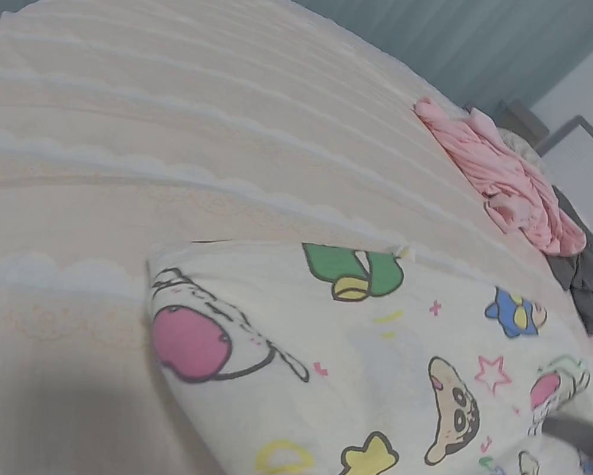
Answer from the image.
Question: nearer the camera? the spot at pixel <227, 75> or the spot at pixel <98, 130>
Answer: the spot at pixel <98, 130>

Question: Can you tell how far the spot at pixel <525, 278> is from the camera? In millimetres, please.
Answer: 360 millimetres

Question: By what amount is the spot at pixel <510, 235> deeper than the spot at pixel <351, 360>? In millimetres, please.
Answer: 330 millimetres

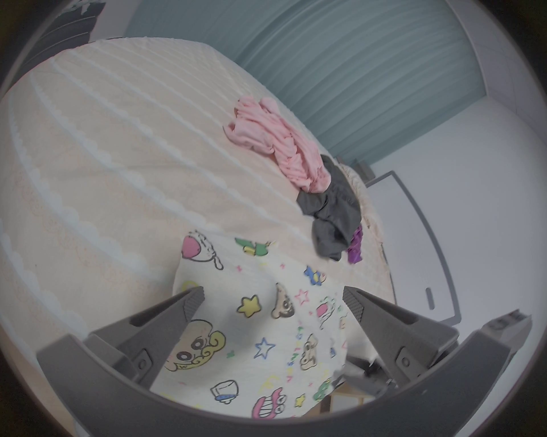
Question: nearer the camera? the spot at pixel <320, 343> or the spot at pixel <218, 272>
Answer: the spot at pixel <218, 272>

Question: Can you tell how far the spot at pixel <398, 149> is from the camera? In millimetres, please.
Answer: 1327 millimetres

Question: By what amount is the spot at pixel <362, 160> deeper than the spot at pixel <277, 227>? In millimetres, please.
Answer: 1336 millimetres

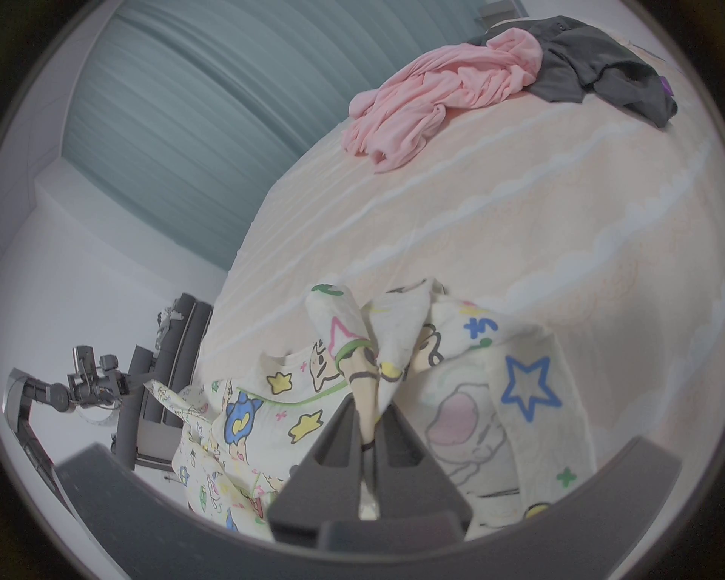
Question: nearer the camera? the spot at pixel <358, 371> or the spot at pixel <235, 135>
Answer: the spot at pixel <358, 371>

Question: Can you tell how far the spot at pixel <411, 187> is from the camera? In millimetres, please.
Answer: 179 millimetres

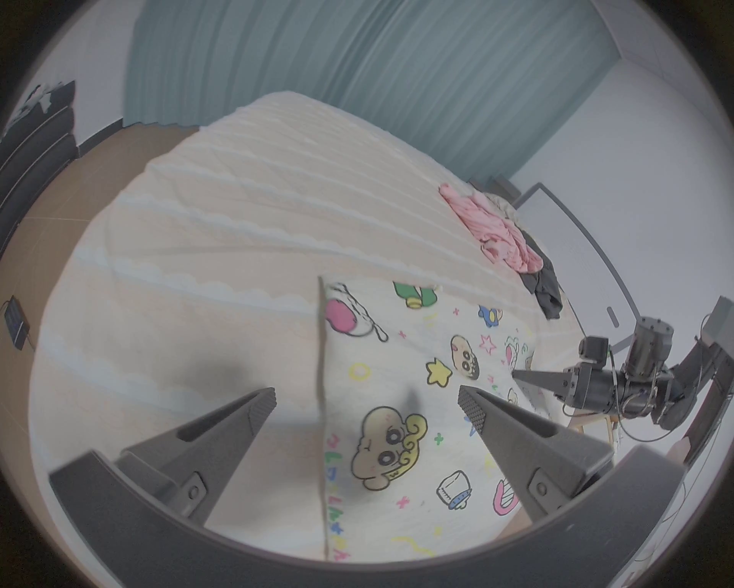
Question: nearer the camera? the spot at pixel <250, 160> or the spot at pixel <409, 134>
Answer: the spot at pixel <250, 160>

Question: Can you tell how far the spot at pixel <423, 375> is from the camera? In millimetres, please.
Answer: 124 millimetres

